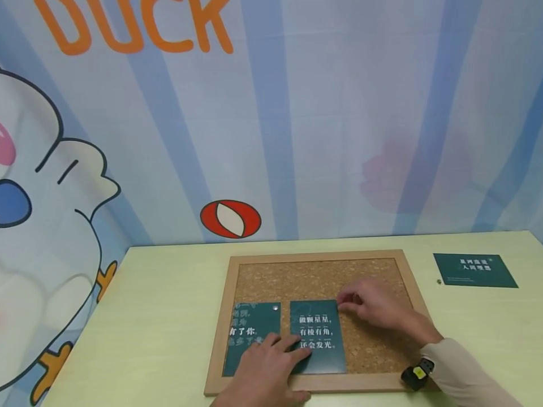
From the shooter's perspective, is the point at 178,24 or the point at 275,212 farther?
the point at 275,212

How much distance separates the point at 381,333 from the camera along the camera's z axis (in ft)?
1.68

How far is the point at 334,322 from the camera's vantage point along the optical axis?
541mm

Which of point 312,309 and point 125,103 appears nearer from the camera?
point 125,103

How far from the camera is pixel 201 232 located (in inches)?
29.06

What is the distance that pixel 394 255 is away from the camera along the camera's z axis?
654mm

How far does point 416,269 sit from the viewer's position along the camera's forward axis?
0.62 m

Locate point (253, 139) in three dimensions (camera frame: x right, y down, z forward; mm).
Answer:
(-32, -129, 538)

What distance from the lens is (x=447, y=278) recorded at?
601mm

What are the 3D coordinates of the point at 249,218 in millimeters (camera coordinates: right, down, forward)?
(-52, 39, 690)

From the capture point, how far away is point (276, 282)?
621 millimetres

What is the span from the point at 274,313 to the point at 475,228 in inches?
20.86

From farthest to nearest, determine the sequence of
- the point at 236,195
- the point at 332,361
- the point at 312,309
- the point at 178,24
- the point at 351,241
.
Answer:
the point at 351,241 → the point at 236,195 → the point at 312,309 → the point at 332,361 → the point at 178,24

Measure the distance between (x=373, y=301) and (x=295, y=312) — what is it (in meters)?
0.16

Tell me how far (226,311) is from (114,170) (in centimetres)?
38.4

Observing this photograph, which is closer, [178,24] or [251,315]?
[178,24]

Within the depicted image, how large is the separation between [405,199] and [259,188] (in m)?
0.33

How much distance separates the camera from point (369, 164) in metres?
0.58

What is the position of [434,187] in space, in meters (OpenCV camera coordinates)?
(0.346, -0.038, 0.603)

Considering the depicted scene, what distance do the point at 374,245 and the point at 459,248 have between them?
7.73 inches

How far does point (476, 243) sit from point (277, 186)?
0.49m

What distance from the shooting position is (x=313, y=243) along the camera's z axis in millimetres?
713

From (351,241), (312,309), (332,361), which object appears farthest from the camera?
(351,241)
